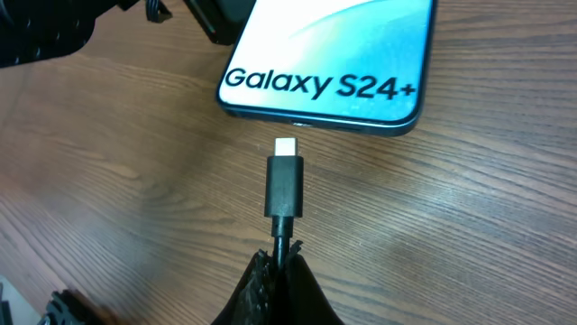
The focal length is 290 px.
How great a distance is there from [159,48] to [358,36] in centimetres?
46.9

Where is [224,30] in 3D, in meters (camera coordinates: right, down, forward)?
(-0.041, -0.086, 0.191)

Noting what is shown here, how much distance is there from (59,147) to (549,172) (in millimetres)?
712

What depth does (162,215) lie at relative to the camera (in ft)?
1.313

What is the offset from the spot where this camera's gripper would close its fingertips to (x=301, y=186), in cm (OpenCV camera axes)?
(0.5, -2.7, -0.2)

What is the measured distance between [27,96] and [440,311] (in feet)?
2.778

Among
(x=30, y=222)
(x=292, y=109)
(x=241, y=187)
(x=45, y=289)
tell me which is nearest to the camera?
(x=292, y=109)

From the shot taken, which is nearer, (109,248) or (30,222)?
(109,248)

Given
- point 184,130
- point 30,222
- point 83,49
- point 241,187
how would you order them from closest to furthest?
point 241,187
point 184,130
point 30,222
point 83,49

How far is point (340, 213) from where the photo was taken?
0.994 ft

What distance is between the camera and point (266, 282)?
71 mm

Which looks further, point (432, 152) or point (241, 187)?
point (241, 187)

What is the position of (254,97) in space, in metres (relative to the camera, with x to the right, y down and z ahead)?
(-0.011, -0.024, 0.108)

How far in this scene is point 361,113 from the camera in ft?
0.309

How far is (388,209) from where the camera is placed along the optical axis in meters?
0.285

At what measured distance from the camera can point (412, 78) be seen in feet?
0.307

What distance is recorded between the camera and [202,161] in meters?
0.393

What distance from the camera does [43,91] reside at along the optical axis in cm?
61.3

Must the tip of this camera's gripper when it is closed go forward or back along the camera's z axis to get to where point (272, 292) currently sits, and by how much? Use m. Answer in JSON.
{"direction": "back", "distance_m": 0.028}

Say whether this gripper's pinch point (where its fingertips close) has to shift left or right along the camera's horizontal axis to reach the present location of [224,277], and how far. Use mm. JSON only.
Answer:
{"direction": "left", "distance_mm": 72}

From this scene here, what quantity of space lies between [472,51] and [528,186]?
0.136 meters

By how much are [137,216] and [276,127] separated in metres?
0.244

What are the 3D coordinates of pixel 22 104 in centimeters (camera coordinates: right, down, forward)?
(-57.8, -12.5, 63.7)

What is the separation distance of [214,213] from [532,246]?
318 mm

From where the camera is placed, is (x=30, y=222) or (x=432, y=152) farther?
(x=30, y=222)

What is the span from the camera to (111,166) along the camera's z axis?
468mm

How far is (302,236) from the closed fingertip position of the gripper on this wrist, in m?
0.224
